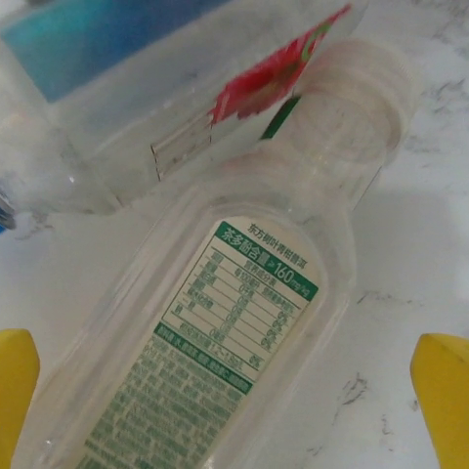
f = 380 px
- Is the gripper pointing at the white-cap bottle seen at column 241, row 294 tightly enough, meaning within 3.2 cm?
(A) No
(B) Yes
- B
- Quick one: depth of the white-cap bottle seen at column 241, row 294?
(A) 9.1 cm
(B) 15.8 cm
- A
